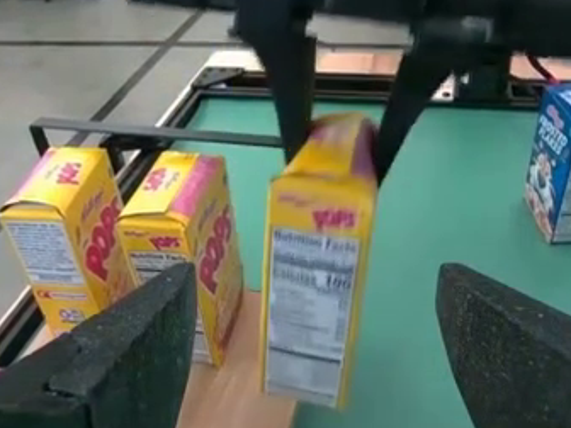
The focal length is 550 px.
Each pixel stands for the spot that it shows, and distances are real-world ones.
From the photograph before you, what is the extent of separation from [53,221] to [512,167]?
1.505 ft

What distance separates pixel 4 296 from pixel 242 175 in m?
1.375

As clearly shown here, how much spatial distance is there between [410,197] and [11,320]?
1.245ft

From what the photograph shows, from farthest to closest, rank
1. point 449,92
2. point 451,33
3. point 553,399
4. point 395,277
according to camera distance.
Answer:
point 449,92, point 395,277, point 451,33, point 553,399

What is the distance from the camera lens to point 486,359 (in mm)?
88

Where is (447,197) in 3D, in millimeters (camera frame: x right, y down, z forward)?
(160, -16, 550)

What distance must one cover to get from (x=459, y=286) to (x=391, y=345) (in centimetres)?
34.1

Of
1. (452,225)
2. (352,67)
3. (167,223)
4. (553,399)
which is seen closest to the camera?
(553,399)

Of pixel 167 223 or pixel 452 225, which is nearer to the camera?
pixel 167 223

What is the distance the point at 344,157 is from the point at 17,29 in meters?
3.947

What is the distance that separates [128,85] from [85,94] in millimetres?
217

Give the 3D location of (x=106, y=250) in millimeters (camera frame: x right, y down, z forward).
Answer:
(-117, 24, 356)

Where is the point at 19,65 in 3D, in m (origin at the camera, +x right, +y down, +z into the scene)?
(-1.535, -0.857, 3.077)

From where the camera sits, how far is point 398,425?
14.64 inches

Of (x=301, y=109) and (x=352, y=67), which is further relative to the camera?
(x=352, y=67)

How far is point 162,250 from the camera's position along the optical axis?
303 mm

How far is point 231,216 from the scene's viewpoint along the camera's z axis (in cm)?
36.2

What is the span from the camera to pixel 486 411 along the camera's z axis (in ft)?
0.292

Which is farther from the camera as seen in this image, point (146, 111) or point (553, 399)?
point (146, 111)

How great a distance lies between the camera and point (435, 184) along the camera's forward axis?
0.568 m

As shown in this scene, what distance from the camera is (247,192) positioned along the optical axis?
57.7 cm

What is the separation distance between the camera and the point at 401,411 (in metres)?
0.379

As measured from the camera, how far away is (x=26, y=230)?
310 mm
